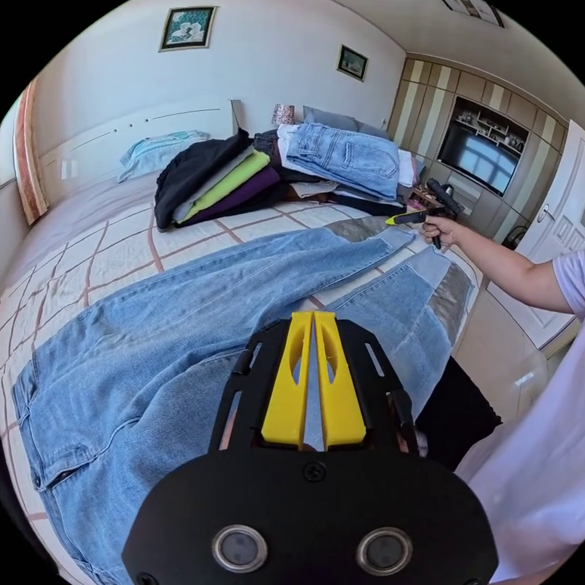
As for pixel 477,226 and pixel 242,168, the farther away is pixel 477,226.
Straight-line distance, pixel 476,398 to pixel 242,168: 0.909m.
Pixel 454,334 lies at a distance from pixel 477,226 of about 3.901m.
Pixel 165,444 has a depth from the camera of 0.139m.
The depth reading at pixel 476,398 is 0.345m.
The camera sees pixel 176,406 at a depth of 0.164m.
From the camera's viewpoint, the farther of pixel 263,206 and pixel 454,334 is pixel 263,206.
